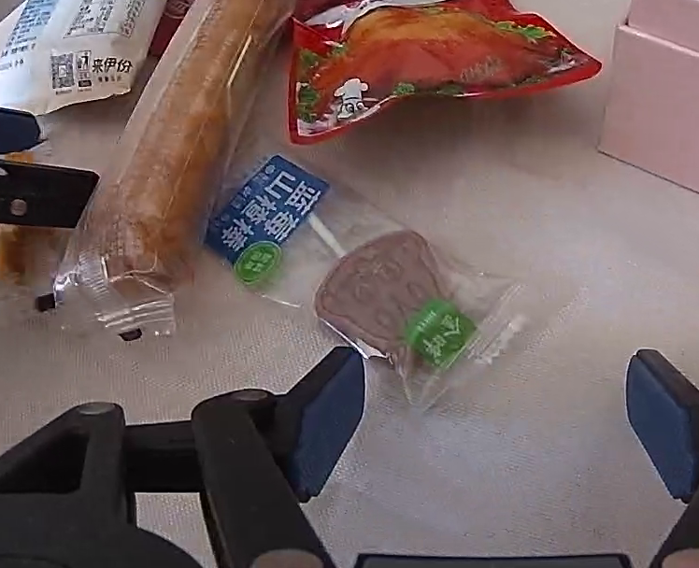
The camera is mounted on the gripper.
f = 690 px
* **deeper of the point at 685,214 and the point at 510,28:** point at 510,28
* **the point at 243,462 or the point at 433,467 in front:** point at 243,462
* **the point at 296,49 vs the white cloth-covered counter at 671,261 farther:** point at 296,49
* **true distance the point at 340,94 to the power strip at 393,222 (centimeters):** can't see any power strip
